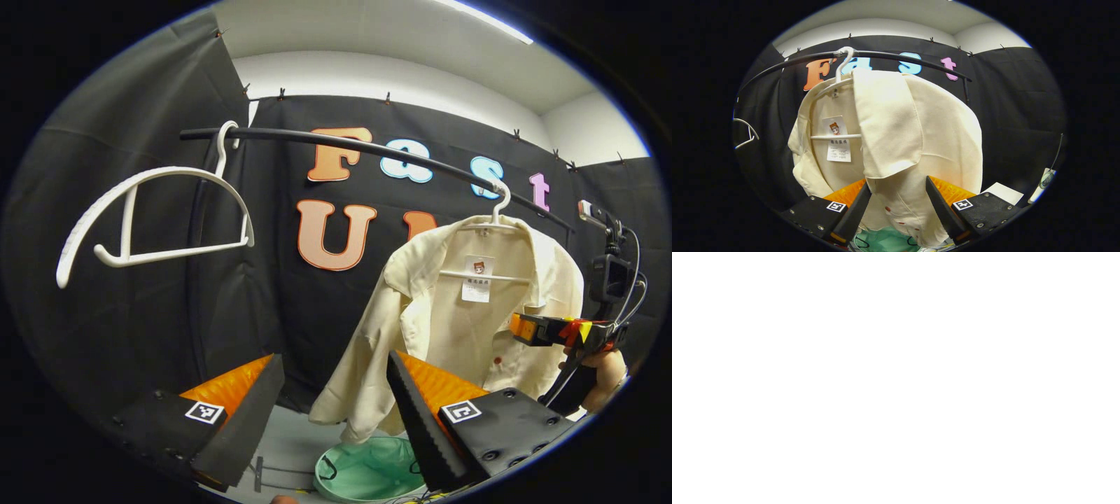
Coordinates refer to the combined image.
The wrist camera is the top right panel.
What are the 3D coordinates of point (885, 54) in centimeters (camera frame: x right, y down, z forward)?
(-2.6, -18.8, 19.7)

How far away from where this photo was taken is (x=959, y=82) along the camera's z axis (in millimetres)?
850

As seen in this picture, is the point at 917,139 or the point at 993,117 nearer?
the point at 917,139

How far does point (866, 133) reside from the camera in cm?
11.2

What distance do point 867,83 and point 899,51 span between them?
898 millimetres

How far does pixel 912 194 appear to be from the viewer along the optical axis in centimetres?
13.2

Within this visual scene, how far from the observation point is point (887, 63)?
0.722 meters

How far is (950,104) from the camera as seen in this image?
0.116m

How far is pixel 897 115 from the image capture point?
12.3 centimetres

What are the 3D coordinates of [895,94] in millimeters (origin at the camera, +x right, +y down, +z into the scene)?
(-2, -47, 128)

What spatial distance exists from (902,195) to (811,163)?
215 millimetres

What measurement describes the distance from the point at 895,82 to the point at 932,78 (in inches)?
32.24

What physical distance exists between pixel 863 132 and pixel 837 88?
13.3 centimetres

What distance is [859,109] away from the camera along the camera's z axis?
117 millimetres

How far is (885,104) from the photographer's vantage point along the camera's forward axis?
12.3 centimetres

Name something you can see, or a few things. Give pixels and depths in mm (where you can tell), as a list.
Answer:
- shirt [917,133]: 131 mm
- hamper [885,241]
- white sheet [1002,192]
- empty hanger [745,135]

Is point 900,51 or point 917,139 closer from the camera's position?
point 917,139

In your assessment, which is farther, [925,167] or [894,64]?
[894,64]
